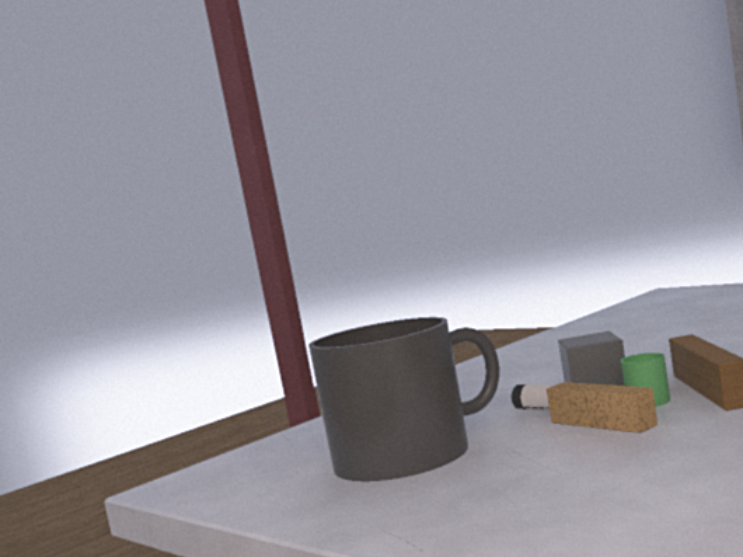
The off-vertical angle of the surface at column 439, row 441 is 1 deg.
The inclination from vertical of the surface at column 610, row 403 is 0 deg.
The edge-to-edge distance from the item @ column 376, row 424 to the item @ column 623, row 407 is 0.034 m.
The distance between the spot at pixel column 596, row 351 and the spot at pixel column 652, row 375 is 0.056 m.
